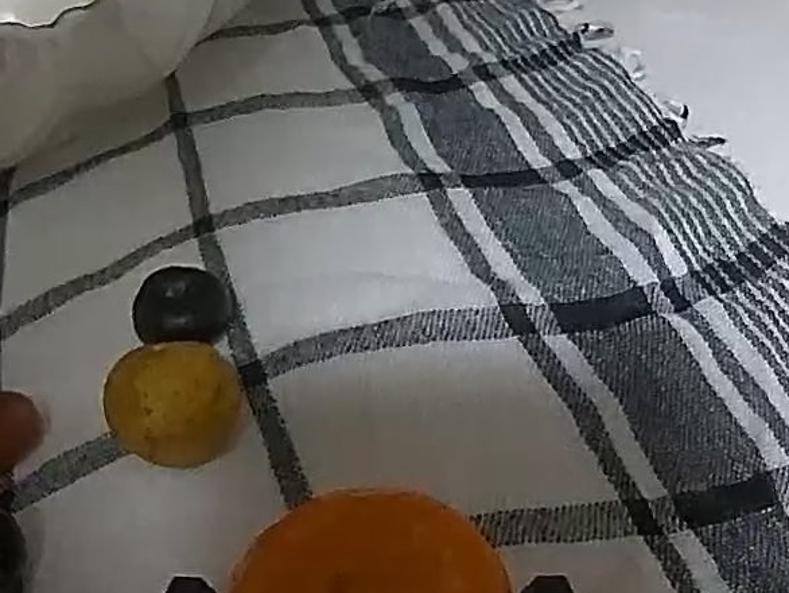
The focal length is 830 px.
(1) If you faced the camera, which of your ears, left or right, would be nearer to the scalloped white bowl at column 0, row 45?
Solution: right
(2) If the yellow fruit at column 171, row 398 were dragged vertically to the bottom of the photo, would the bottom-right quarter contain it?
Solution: no
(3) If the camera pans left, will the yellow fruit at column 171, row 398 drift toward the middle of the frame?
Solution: yes
